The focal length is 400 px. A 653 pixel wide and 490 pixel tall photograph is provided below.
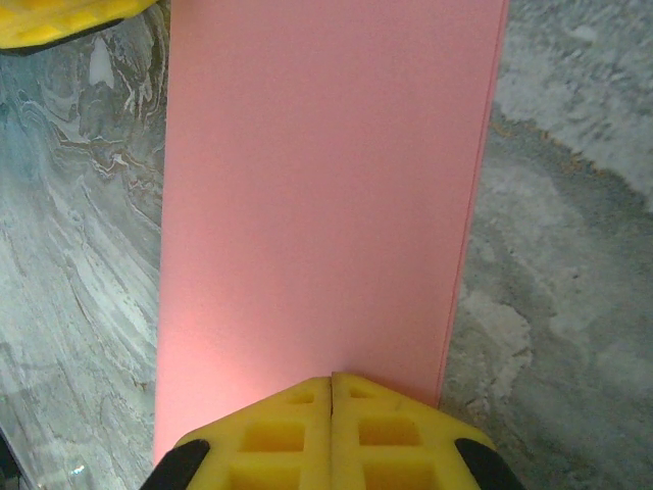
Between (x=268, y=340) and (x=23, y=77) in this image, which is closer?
(x=268, y=340)

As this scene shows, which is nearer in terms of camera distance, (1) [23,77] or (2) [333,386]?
(2) [333,386]

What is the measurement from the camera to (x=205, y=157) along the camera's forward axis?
4.62 inches

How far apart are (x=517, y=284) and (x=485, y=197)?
0.02m

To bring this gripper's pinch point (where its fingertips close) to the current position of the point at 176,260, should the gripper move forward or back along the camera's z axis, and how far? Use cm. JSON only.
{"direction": "forward", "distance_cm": 4.1}

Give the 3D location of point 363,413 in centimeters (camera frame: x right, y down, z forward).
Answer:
(0.6, 3.0, 7.2)

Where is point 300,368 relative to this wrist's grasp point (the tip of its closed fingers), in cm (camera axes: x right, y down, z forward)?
(-0.8, -0.4, 1.0)

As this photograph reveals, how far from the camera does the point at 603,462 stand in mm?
63

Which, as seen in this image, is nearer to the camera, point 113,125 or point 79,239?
point 113,125

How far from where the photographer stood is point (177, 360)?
14.2cm

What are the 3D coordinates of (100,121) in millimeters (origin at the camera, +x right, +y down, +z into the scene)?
(-91, -49, 158)

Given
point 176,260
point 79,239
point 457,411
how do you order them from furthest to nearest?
point 79,239
point 176,260
point 457,411

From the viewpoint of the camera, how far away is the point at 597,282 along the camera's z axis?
0.199 ft

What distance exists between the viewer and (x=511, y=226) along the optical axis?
67 mm

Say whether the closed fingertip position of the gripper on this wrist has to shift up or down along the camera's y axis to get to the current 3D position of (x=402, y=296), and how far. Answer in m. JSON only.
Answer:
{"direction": "up", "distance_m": 0.025}

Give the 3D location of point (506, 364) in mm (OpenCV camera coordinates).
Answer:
(32, 21, 71)

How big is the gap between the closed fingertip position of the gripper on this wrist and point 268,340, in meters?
0.03

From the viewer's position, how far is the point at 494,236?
69mm

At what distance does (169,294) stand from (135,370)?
0.05 m

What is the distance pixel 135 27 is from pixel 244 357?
4.55 inches

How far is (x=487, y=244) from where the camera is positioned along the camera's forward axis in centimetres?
7.0

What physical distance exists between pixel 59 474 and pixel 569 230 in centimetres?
32.0

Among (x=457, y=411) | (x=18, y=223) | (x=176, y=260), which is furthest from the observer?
(x=18, y=223)

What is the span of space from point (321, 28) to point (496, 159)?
0.158ft

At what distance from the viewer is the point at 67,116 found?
177 mm

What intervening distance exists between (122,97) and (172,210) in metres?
0.05

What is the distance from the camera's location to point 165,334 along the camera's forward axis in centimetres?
14.5
